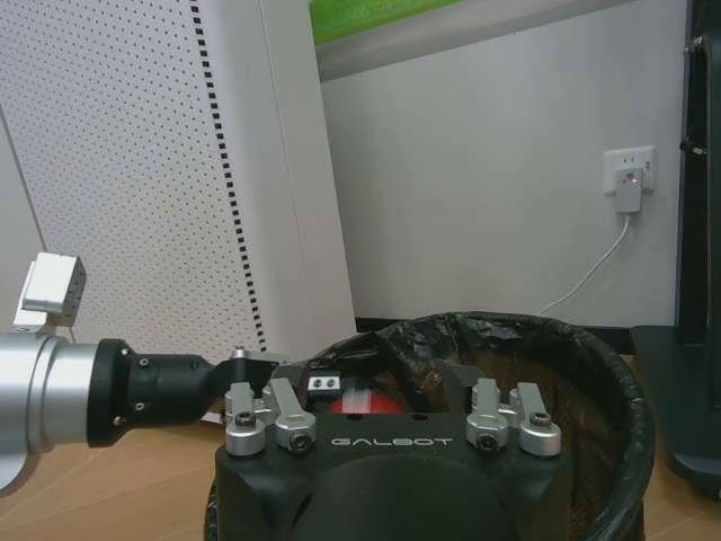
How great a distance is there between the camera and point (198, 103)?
0.631 metres

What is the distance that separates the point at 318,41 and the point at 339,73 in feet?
0.317

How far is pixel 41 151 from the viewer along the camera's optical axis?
82.8 centimetres

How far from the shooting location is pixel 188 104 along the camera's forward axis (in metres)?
0.639

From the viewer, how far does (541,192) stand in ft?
3.107

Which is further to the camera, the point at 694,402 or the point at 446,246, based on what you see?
the point at 446,246

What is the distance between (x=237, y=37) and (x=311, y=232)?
12.95 inches

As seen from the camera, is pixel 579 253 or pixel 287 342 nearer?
pixel 287 342

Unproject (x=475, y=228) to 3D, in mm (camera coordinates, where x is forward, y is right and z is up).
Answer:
(1034, 283, 108)

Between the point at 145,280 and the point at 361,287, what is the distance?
23.03 inches

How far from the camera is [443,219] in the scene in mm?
1064

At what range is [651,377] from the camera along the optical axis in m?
0.702

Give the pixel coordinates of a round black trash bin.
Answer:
(586,396)

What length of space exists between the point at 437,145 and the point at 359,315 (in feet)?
1.659

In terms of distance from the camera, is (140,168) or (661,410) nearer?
(661,410)

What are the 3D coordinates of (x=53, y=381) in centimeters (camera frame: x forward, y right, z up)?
(24.9, -17.2, -6.1)

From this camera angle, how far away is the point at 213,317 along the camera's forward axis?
0.741 m

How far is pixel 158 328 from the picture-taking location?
815 millimetres
